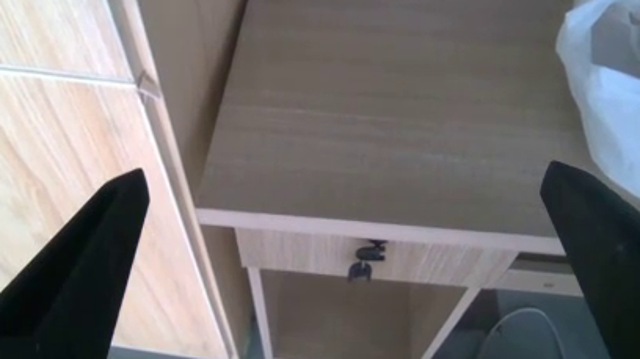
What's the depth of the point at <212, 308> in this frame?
Somewhere near 30.6 in.
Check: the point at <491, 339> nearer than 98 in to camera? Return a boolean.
True
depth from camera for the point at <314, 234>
It's about 20.5 in away.
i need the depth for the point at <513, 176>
Looks like 20.3 in.
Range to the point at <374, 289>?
42.3 in from the camera.
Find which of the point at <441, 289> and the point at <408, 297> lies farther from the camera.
The point at <408, 297> is deeper.
